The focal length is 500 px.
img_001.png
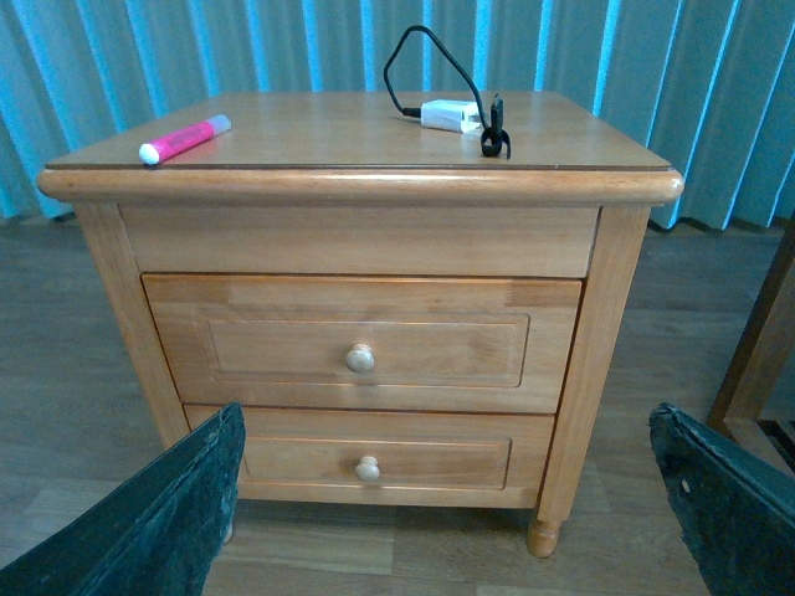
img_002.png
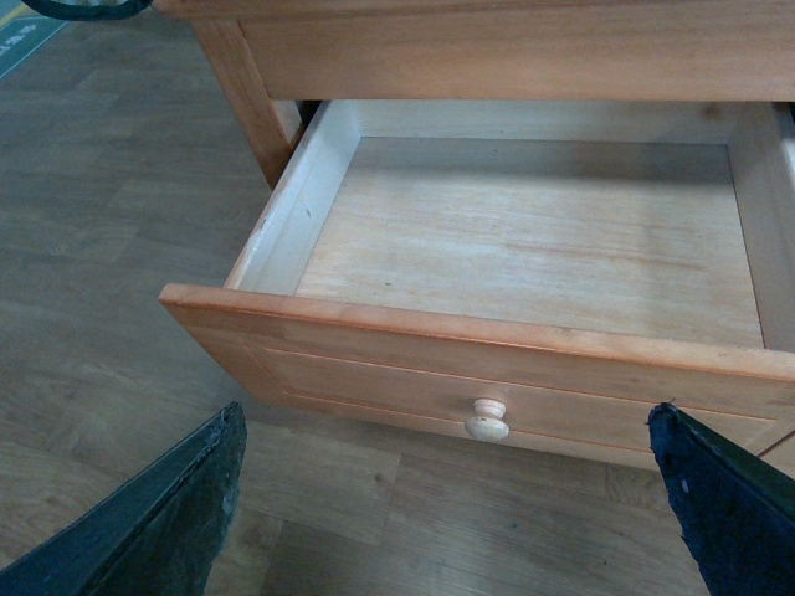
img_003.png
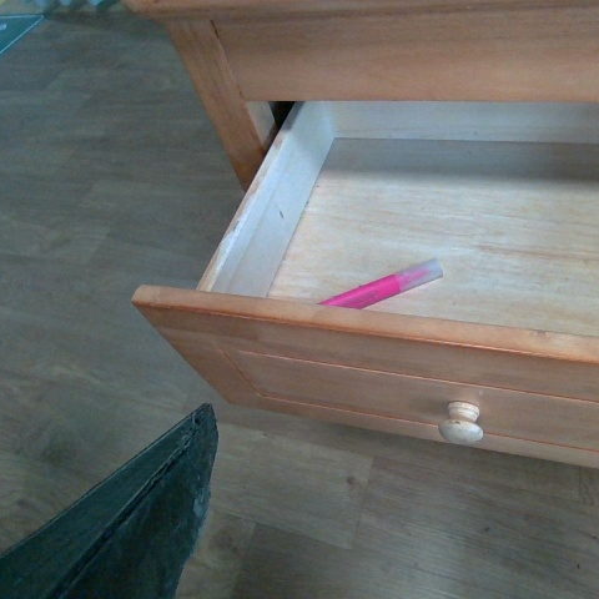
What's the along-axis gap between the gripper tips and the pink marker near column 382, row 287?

10.0 in

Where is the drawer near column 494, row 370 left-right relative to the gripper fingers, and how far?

2.1 in right

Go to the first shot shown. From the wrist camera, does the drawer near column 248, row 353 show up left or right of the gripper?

Left

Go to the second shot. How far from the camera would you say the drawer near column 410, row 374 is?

10.9 in

